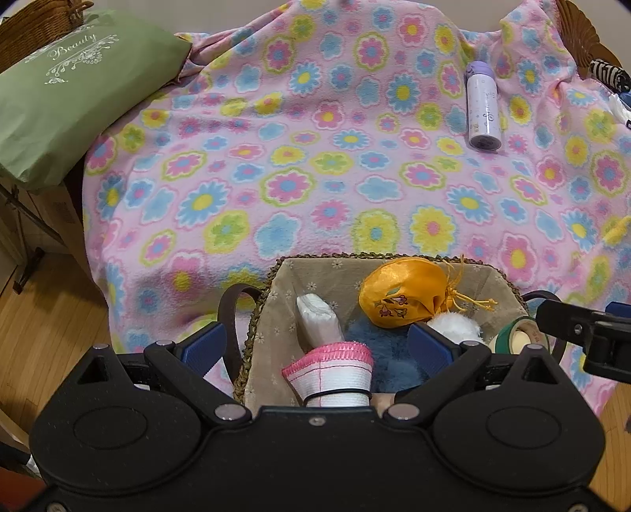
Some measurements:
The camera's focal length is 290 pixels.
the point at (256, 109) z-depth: 19in
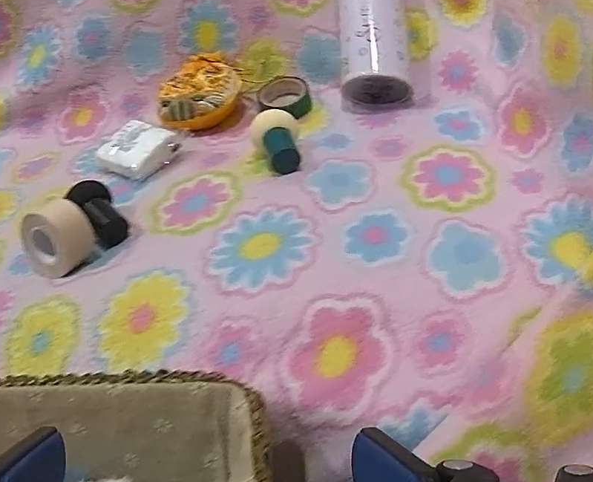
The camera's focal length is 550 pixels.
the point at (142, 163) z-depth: 17in
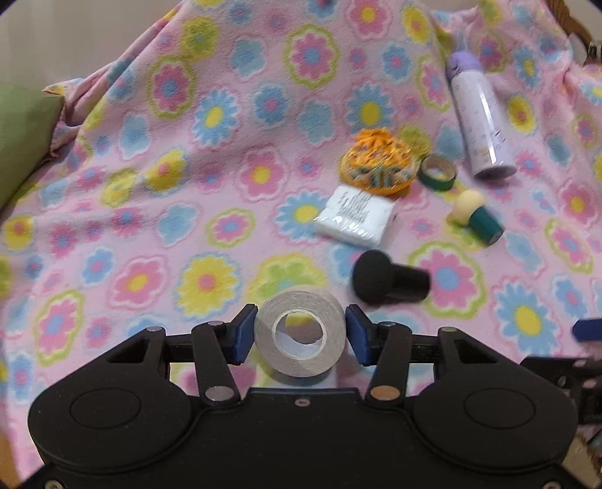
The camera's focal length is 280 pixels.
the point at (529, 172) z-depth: 11in
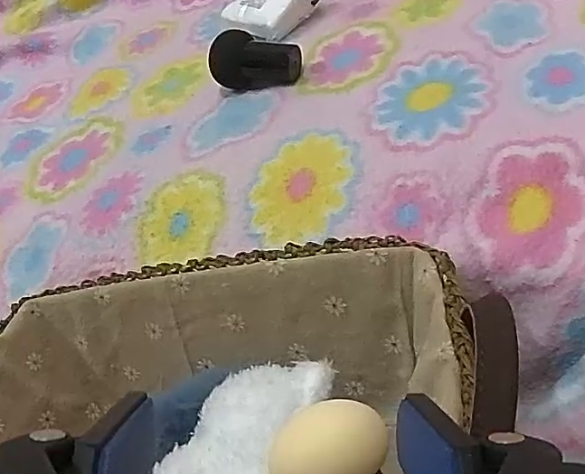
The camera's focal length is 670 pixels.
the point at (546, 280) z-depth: 10in
